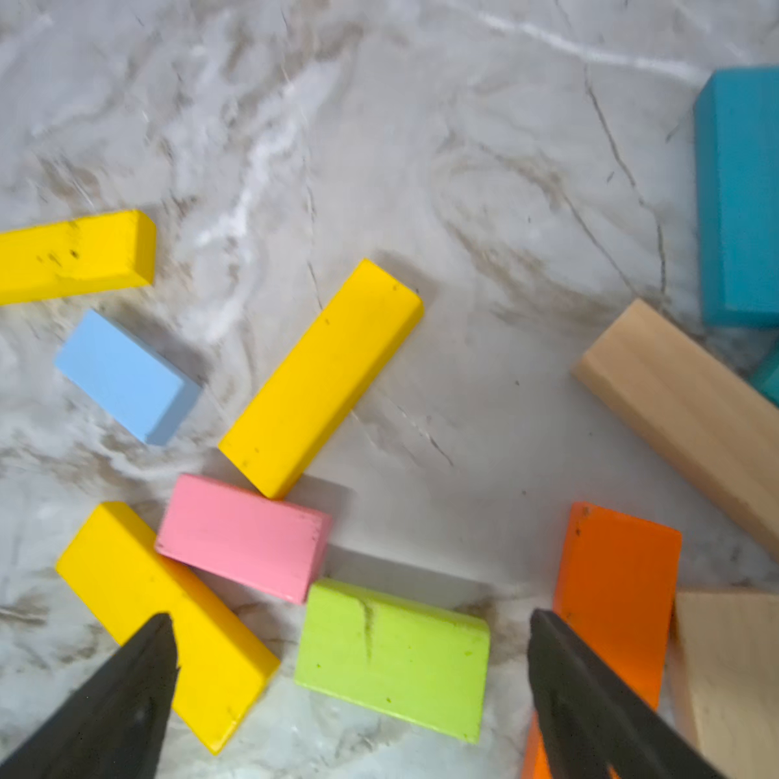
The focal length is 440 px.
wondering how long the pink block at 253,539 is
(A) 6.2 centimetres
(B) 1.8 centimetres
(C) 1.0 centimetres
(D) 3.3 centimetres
(A)
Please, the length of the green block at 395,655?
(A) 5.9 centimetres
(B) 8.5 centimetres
(A)
